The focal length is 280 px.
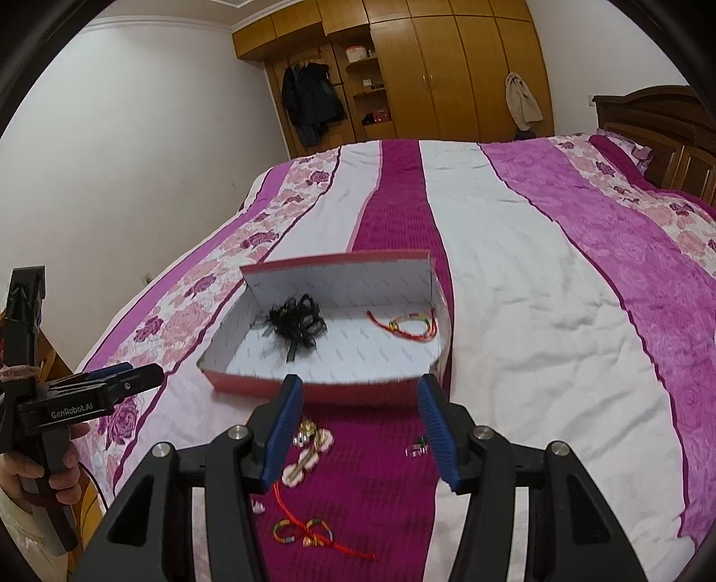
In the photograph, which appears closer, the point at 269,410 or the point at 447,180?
the point at 269,410

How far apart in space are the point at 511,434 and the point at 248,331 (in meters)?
0.367

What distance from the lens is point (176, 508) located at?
47mm

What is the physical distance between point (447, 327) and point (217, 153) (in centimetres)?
249.5

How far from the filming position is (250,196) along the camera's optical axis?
1179 mm

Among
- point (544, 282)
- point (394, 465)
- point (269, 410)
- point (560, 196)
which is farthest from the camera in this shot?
point (560, 196)

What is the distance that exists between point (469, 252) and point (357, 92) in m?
2.940

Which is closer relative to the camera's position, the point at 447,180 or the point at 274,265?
the point at 274,265

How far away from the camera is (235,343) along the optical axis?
36.1 cm

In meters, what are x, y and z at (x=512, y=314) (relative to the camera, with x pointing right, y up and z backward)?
(0.190, -0.004, -0.300)

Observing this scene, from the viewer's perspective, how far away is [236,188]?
2.161 m

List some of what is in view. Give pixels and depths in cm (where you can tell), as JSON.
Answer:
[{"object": "red box", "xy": [313, 386], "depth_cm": 23.8}, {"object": "braided bracelet", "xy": [303, 532]}]

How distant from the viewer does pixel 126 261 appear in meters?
1.231

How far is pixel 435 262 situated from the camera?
0.435m

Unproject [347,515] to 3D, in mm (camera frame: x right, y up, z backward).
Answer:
(-9, -163, -175)

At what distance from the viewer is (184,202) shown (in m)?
1.634

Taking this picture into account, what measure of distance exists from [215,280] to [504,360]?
1.813 feet

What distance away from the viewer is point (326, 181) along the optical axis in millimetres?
1047
